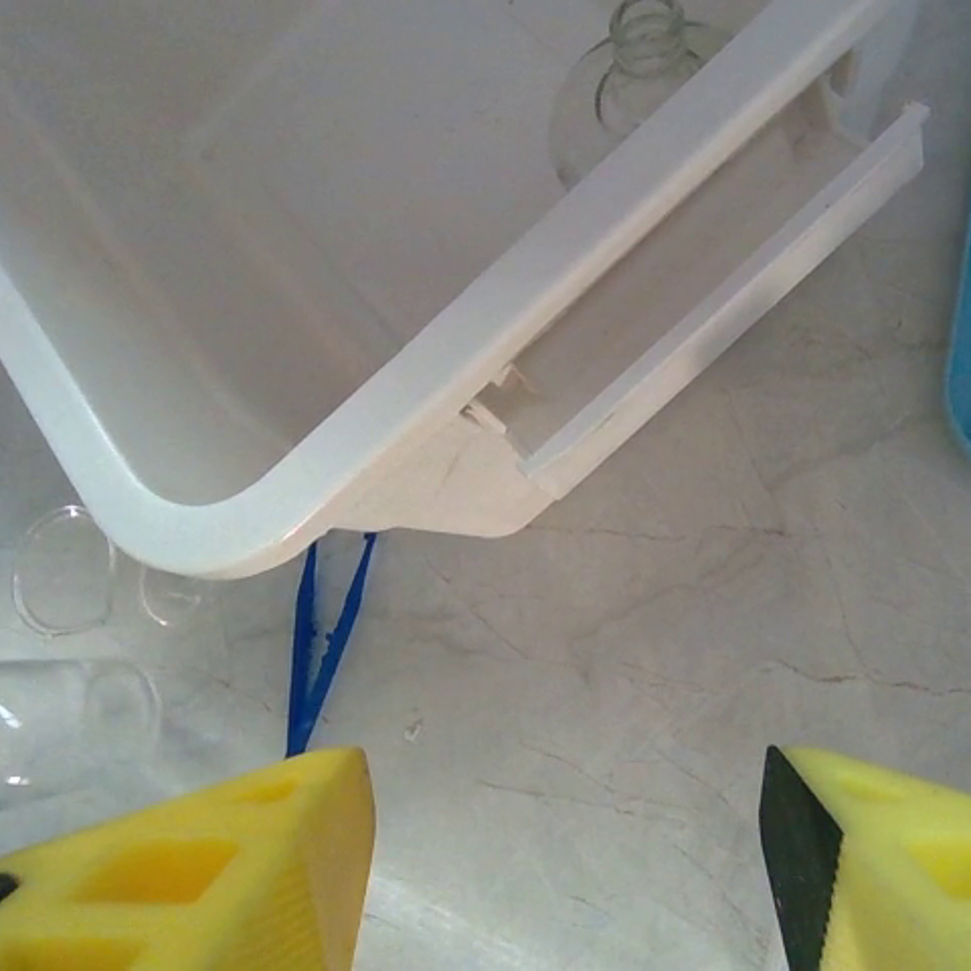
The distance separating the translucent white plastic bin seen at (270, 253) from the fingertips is 0.338 m.
